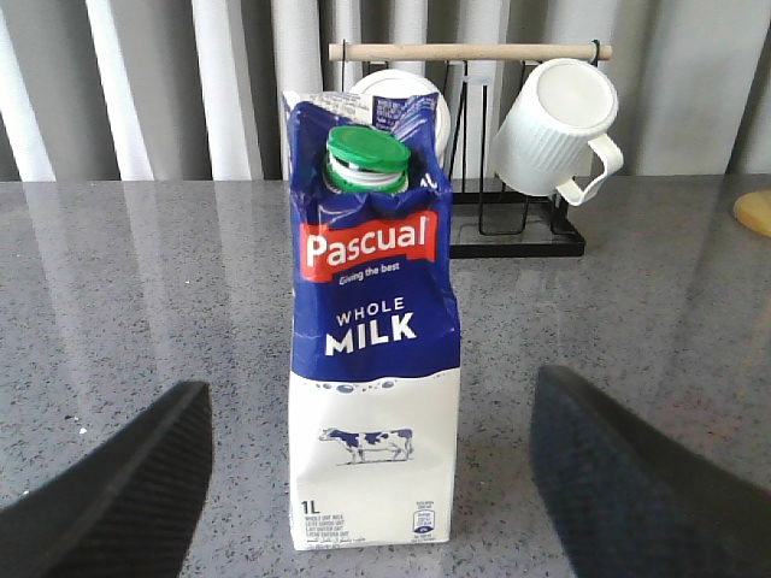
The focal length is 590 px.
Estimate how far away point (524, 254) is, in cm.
54.7
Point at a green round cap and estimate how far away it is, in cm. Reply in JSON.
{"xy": [374, 149], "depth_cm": 20.7}
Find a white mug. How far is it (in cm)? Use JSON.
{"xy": [563, 111], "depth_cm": 47.0}
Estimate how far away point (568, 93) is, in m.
0.48
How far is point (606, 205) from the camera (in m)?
0.66
